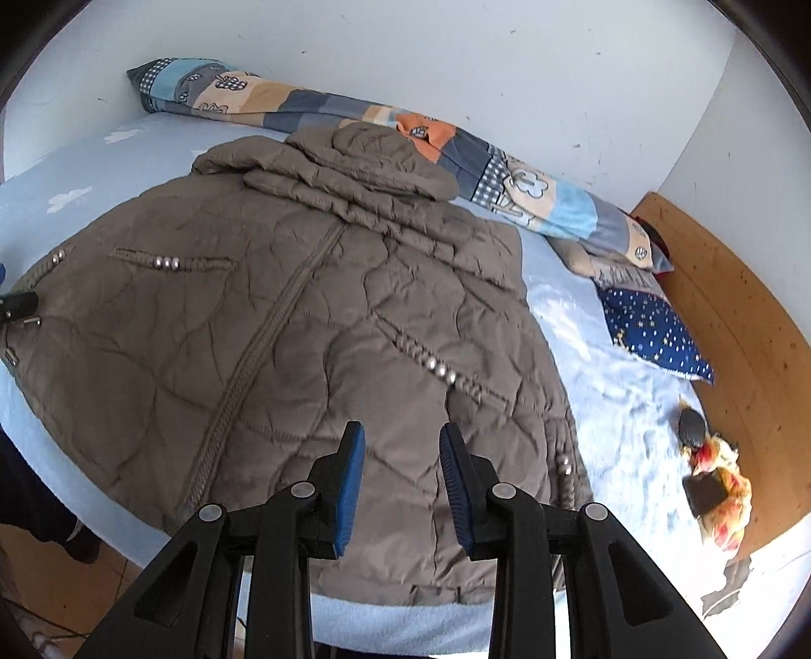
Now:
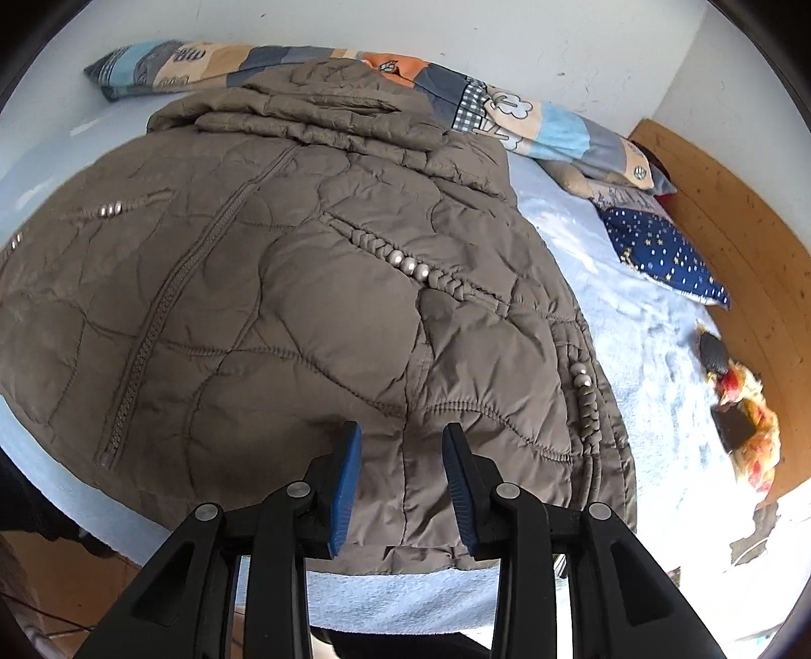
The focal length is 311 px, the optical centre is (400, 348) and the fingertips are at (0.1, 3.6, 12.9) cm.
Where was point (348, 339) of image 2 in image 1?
[399, 435]
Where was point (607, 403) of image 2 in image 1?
[582, 486]
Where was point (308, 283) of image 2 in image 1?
[368, 388]
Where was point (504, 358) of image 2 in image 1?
[508, 454]
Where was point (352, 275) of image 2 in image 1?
[400, 381]
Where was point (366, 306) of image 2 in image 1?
[411, 409]
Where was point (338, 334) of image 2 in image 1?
[392, 430]
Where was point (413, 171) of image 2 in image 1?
[441, 263]
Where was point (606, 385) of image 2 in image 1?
[583, 471]
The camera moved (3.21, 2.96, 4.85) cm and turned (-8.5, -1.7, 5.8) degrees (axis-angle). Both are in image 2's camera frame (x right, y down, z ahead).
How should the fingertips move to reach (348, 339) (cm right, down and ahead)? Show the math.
Match in image 1: (399, 435)
Lens distortion: small
Without the rotation = (399, 435) rotated by (8.5, 1.7, -5.8) degrees = (414, 386)
Disparity in x = 414 - 348 = 66 px
Pixels from centre = 414 - 400 = 14 px
Depth = (focal length × move right - pixels from centre × move ahead) / disparity = (311 × 3.21 - 14 × 4.85) / 66 = (998.31 - 67.9) / 66 = 930.41 / 66 = 14.1 cm
Right of the camera = (x - centre x) × depth / focal length = (348 - 400) × 14.1 / 311 = -2.4 cm
Down from the camera = (y - centre y) × depth / focal length = (339 - 348) × 14.1 / 311 = -0.4 cm
Offset = (right, down, depth) - fingertips = (-2.4, -0.4, 14.1) - (0.1, 3.6, 12.9) = (-2.5, -4.0, 1.2) cm
If I closed now, would that point be between the fingertips? no
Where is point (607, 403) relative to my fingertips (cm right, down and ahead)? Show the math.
Match in image 1: (582, 486)
Lens distortion: too large to triangulate
Depth ≈ 15.6 cm
Right of the camera ≈ 12.6 cm
Down from the camera ≈ 3.4 cm
Offset = (right, down, depth) - fingertips = (12.6, 3.4, 15.6) - (0.1, 3.6, 12.9) = (12.5, -0.2, 2.7) cm
If I closed now, would that point be between the fingertips? no
